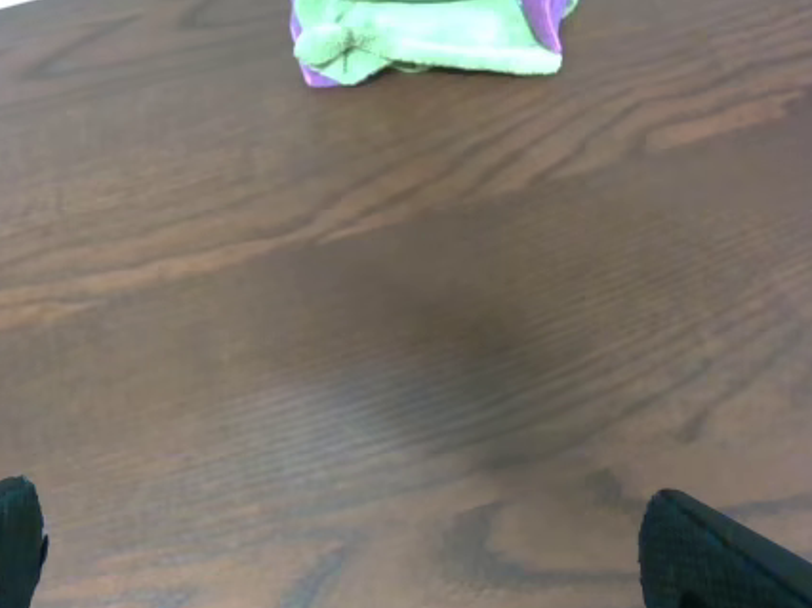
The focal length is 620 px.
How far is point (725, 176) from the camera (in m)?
0.387
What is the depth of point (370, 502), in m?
0.312
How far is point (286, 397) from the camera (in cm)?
34.4
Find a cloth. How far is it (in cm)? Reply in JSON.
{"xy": [406, 23], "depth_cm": 41.2}
